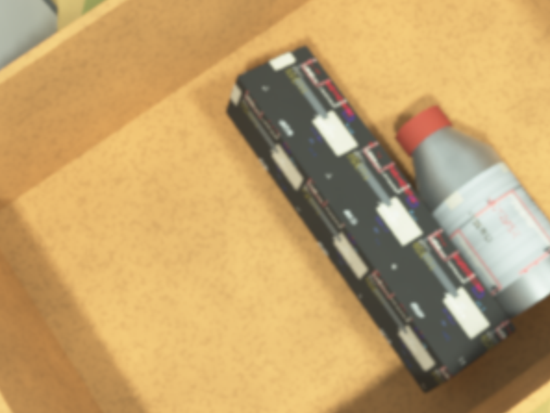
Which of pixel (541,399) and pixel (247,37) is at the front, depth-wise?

Pixel (541,399)

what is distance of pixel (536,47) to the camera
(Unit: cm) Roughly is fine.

50cm

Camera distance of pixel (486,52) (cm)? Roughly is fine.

51cm

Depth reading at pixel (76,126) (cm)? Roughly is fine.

49cm

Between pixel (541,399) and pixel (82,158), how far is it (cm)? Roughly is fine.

30cm

